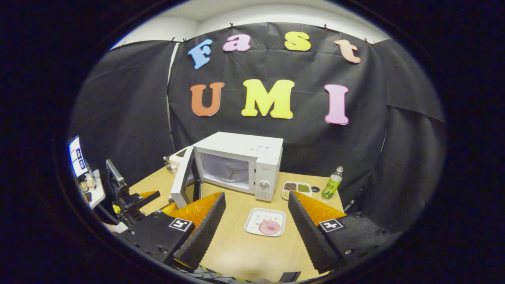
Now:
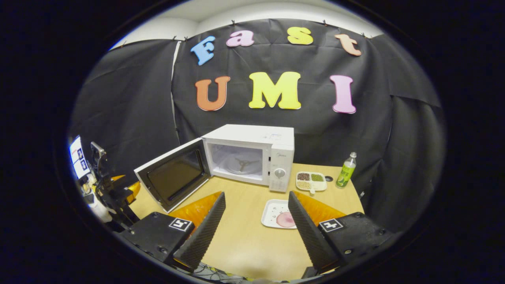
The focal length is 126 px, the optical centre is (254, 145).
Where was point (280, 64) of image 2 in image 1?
[275, 71]
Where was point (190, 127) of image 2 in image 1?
[184, 130]
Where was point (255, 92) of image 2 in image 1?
[248, 100]
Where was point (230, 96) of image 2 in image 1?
[224, 103]
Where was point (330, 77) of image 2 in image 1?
[325, 86]
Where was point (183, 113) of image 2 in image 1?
[178, 117]
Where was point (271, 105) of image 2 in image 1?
[263, 113]
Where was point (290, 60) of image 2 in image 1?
[285, 67]
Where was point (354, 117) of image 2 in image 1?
[347, 128]
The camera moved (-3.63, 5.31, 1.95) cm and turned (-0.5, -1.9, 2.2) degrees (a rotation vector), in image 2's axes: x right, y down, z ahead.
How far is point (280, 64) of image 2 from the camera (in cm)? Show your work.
In image 1: (275, 71)
Lens distortion: too large to triangulate
Estimated depth ~ 69.5 cm
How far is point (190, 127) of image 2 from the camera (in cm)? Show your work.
In image 1: (184, 130)
Lens distortion: too large to triangulate
Estimated depth ~ 104.0 cm
